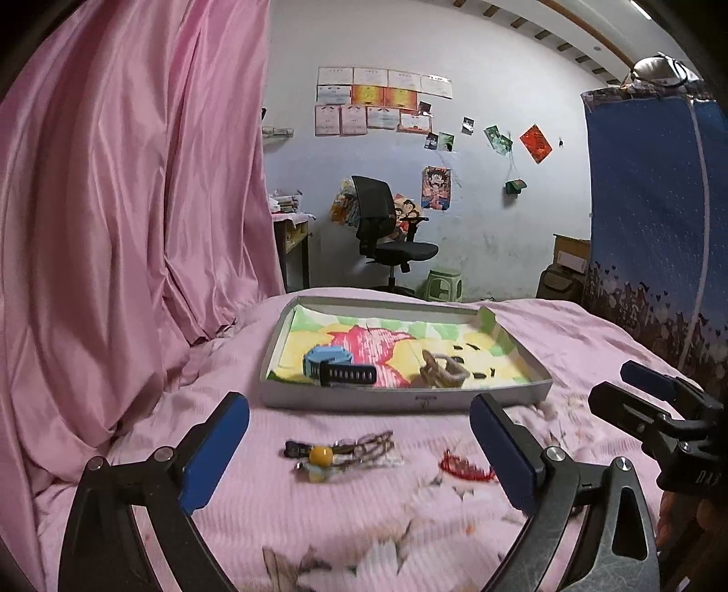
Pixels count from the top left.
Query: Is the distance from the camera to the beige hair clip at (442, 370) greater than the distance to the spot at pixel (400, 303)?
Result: Nope.
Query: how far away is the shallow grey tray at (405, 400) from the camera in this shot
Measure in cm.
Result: Approx. 26.5 centimeters.
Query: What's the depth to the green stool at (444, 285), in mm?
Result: Approx. 2116 millimeters.
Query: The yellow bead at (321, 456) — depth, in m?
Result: Approx. 0.185 meters.
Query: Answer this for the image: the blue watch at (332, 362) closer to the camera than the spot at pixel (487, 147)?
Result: Yep.
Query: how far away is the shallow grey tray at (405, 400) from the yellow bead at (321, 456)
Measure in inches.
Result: Approx. 4.3 inches.
